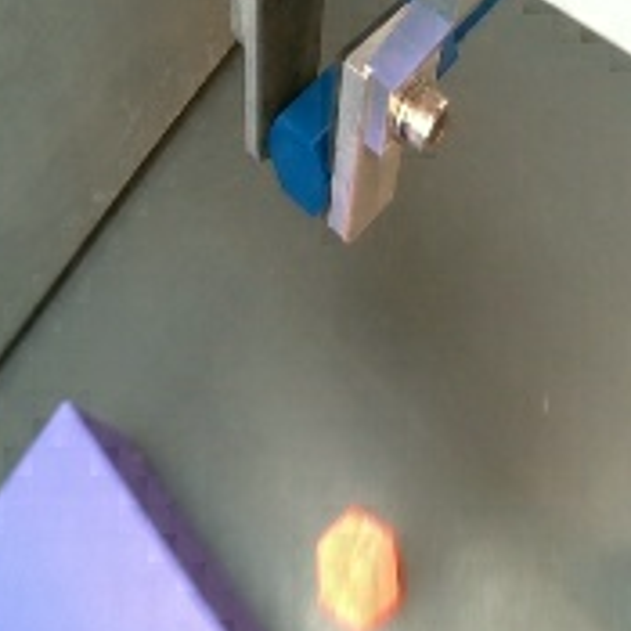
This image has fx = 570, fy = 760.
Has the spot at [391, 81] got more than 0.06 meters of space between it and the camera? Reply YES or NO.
YES
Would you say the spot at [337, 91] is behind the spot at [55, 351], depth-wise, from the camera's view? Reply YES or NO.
NO
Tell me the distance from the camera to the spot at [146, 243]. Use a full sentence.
From the viewpoint of this photo, the spot at [146, 243] is 0.30 meters away.
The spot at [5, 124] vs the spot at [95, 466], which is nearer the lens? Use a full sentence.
In this photo, of the spot at [5, 124] and the spot at [95, 466], the one closer to the camera is the spot at [95, 466].
